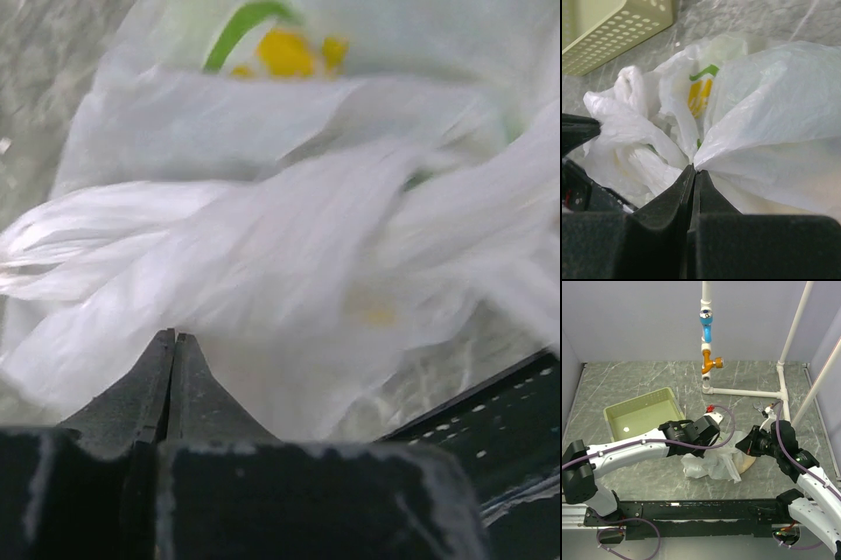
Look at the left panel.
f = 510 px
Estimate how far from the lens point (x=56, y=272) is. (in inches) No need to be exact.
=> 7 inches.
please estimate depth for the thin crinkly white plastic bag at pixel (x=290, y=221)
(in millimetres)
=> 140 millimetres.
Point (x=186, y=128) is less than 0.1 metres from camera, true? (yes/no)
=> No.
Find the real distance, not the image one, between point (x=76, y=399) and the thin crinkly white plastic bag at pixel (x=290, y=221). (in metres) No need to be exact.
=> 0.09 metres.
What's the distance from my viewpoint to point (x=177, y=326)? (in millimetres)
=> 144 millimetres.
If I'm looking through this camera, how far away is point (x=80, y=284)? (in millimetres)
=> 170 millimetres.
